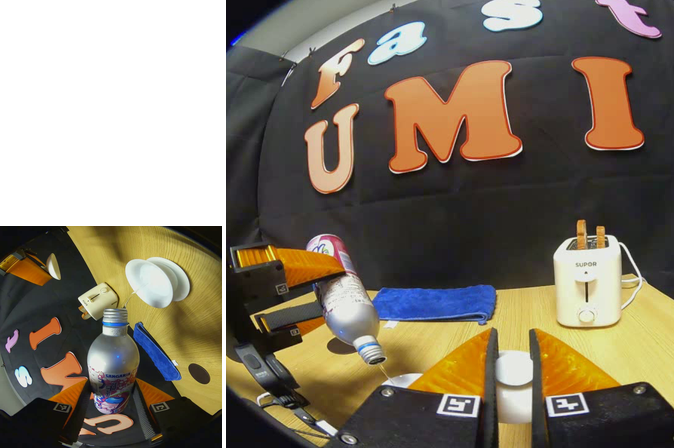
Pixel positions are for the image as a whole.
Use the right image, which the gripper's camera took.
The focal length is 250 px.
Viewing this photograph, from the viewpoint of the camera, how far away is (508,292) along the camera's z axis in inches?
24.56

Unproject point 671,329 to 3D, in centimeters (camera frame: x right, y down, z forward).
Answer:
(35.0, 20.7, 23.1)

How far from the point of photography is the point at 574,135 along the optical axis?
0.48 meters

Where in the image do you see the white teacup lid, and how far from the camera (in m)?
[515, 370], 0.094 m

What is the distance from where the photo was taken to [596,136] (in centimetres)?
45.5

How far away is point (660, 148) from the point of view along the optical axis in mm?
391

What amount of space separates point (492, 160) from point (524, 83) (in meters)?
0.25

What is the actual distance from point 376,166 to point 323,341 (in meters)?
0.55

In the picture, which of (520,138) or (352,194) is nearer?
(520,138)

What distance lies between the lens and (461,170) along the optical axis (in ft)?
1.95

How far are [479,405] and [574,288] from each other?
13.85 inches

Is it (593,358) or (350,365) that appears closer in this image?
(593,358)

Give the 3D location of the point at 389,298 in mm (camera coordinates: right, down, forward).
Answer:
(-180, 231, 635)

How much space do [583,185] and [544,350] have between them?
517mm

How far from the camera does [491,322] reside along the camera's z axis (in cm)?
47.3

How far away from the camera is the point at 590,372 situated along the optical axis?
0.240ft

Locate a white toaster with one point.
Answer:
(587, 291)

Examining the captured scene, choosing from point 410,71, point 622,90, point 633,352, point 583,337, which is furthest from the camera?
point 410,71

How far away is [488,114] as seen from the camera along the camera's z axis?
0.54 metres
